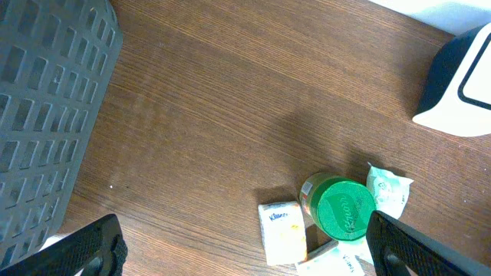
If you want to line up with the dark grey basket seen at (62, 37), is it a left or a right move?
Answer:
left
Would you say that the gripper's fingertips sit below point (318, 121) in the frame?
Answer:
yes
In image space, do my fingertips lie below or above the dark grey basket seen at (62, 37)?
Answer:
below
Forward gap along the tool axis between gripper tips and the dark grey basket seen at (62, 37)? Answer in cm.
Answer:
17.3
